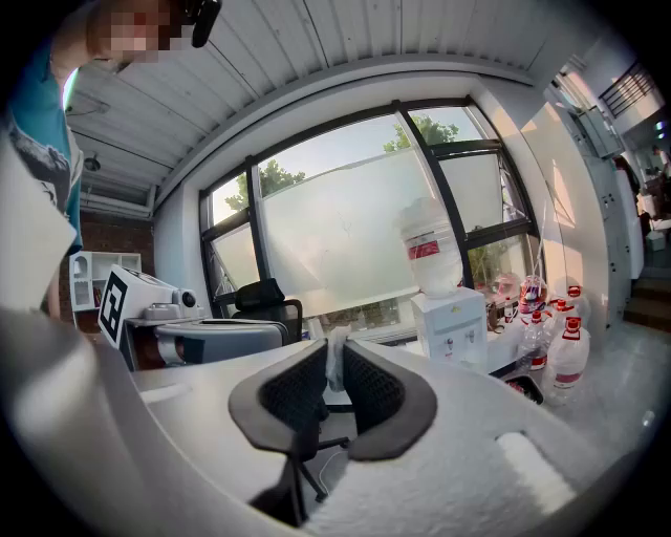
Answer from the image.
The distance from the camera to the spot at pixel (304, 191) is 5 ft.
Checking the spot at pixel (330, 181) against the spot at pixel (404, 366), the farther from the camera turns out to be the spot at pixel (330, 181).
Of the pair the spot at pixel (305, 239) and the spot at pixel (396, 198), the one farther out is the spot at pixel (305, 239).
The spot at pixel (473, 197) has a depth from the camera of 4 ft.
